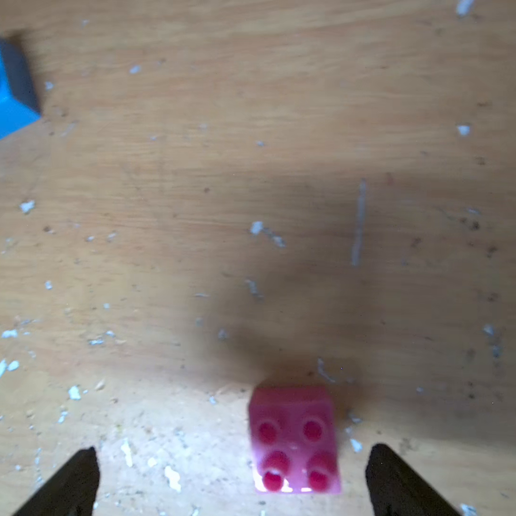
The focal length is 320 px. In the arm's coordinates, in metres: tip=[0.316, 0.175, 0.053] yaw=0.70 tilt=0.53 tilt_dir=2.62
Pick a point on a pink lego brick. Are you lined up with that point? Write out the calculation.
Pink lego brick: at (292, 430)
Going straight down, the gripper lands at: (245, 409)
Gap right in the picture ≈ 0.020 m
Gap up in the picture ≈ 0.001 m
Picture right, in the arm's axes = (cos(yaw), sin(yaw)) = (cos(0.70), sin(0.70)) = (0.765, 0.644)
Picture up, in the arm's axes = (-sin(yaw), cos(yaw)) = (-0.644, 0.765)
Move = gap right * picture right + gap up * picture up = 0.020 * (0.765, 0.644) + 0.001 * (-0.644, 0.765) = (0.015, 0.014) m
Goal = tip + move = (0.316, 0.175) + (0.015, 0.014) = (0.331, 0.189) m
Distance to move = sqrt(0.015^2 + 0.014^2) = 0.021 m
Lined up (within 0.02 m)? 0.021 >= 0.02, so no
